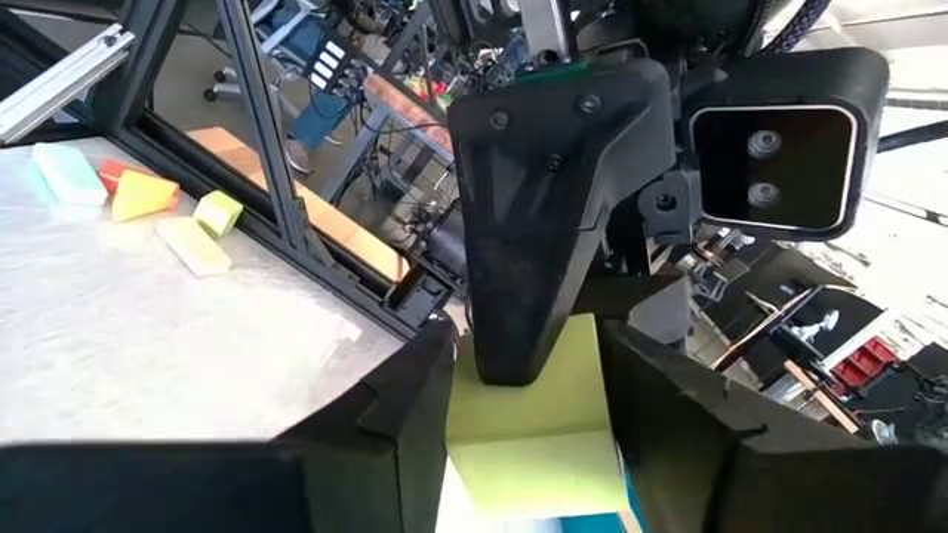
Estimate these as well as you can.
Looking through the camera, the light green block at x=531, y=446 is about 4 inches away.
